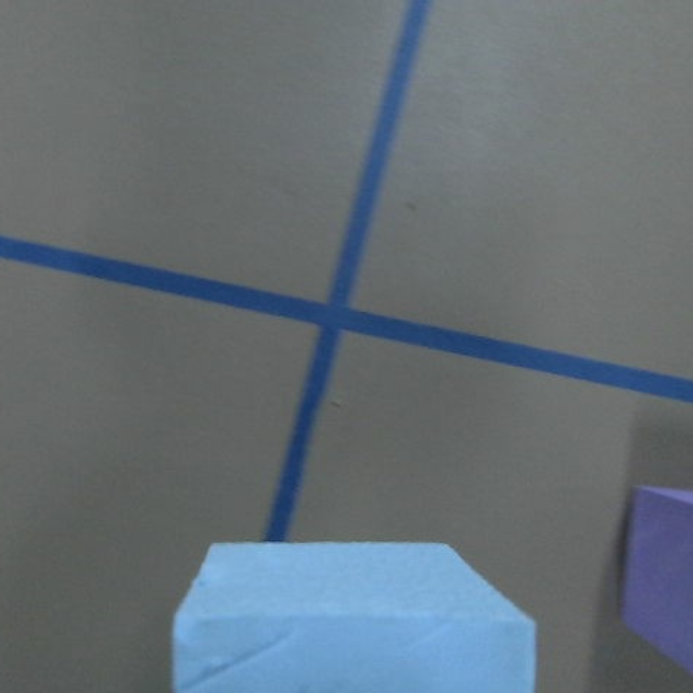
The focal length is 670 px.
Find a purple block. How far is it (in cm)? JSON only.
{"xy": [682, 588], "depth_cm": 24.3}
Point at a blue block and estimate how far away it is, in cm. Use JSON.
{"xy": [275, 617], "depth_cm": 10.7}
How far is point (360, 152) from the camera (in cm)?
29.7
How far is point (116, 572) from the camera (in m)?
0.290
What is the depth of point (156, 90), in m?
0.299
